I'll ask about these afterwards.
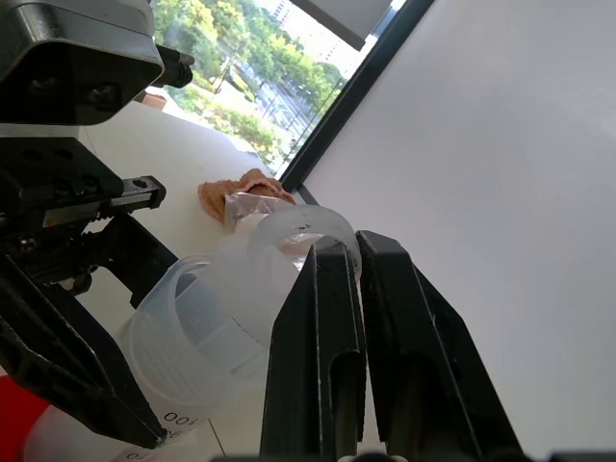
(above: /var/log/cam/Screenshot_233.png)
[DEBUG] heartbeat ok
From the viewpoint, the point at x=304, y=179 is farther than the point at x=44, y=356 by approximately 83.6 cm.
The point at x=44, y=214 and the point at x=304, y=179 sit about 82.6 cm from each other.
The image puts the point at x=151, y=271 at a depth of 16.2 cm.
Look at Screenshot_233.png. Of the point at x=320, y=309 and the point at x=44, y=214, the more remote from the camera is the point at x=44, y=214.
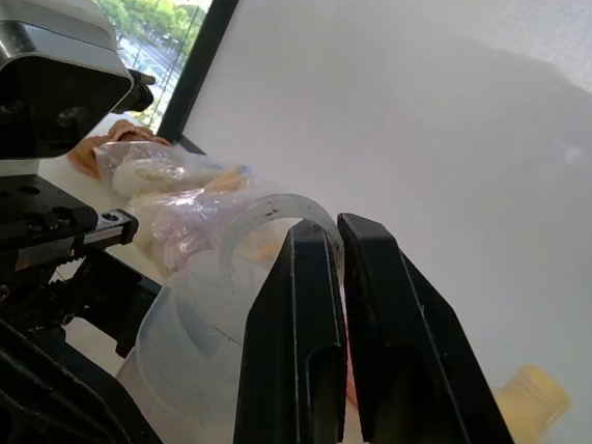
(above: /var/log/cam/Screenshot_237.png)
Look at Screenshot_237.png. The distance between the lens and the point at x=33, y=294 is 12.9 cm.
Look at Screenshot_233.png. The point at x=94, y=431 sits 10.0 cm from the camera.
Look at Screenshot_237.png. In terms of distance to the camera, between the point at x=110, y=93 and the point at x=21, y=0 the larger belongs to the point at x=110, y=93.
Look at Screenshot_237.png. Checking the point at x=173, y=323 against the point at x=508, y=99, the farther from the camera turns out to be the point at x=508, y=99.
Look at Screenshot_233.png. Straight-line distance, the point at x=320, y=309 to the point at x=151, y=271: 11.9 cm.
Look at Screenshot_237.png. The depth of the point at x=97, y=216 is 14.9 cm.
